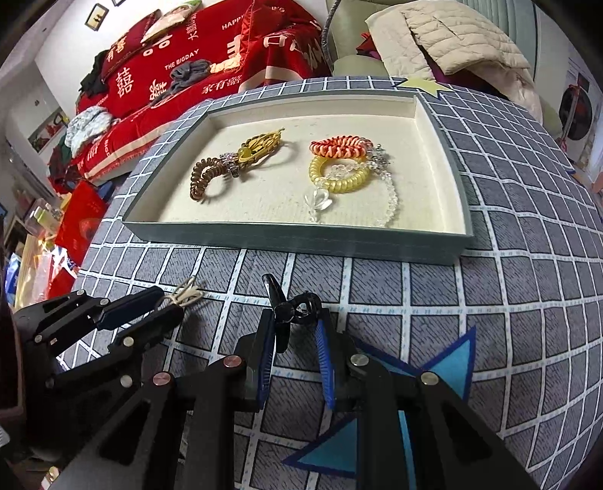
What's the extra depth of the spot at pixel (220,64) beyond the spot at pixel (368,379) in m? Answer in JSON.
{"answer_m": 0.969}
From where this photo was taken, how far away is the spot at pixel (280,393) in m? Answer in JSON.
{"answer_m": 0.116}
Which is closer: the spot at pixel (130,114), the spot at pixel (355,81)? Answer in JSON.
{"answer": "spot at pixel (355,81)"}
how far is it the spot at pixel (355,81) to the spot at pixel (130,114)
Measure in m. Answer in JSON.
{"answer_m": 1.979}
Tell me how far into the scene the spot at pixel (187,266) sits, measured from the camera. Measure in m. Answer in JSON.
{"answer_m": 0.180}
